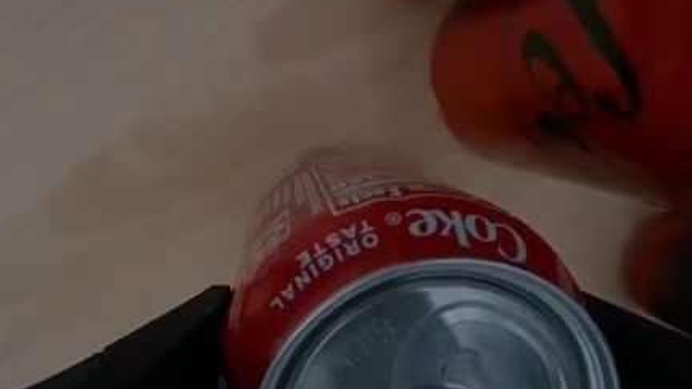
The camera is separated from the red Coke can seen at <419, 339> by 0.074 m.
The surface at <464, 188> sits 0.192 m from the camera.
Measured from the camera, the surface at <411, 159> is 0.187 m away.
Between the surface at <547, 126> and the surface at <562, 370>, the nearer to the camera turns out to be the surface at <562, 370>.
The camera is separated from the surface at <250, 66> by 0.175 m.
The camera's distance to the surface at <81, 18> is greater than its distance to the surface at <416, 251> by 0.091 m.
